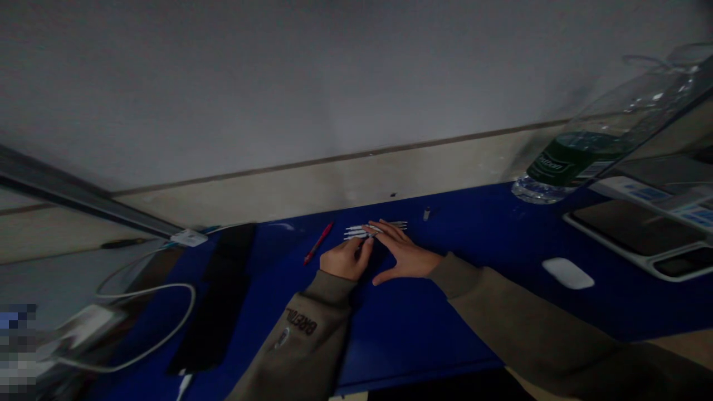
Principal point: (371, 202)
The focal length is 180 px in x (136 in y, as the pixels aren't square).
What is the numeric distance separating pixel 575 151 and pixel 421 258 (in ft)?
1.198

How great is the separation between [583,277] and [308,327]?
425mm

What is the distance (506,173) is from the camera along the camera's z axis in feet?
1.608

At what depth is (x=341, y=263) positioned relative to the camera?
0.294 m

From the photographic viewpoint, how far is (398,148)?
0.361 metres

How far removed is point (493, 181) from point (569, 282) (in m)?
0.330

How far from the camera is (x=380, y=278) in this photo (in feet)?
1.002

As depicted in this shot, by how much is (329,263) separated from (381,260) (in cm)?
9.0

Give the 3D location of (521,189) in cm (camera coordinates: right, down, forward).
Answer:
(36.1, -4.2, 43.6)

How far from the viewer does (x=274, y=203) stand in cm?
45.8

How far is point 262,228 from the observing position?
481mm

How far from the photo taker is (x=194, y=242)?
461 mm

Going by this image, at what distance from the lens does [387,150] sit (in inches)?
14.17

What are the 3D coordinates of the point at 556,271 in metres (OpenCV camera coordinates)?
(0.302, 0.147, 0.296)

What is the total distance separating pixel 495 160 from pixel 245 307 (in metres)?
0.673

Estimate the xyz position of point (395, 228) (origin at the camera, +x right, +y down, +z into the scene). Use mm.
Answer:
(47, 68, 367)

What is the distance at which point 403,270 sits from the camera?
302mm
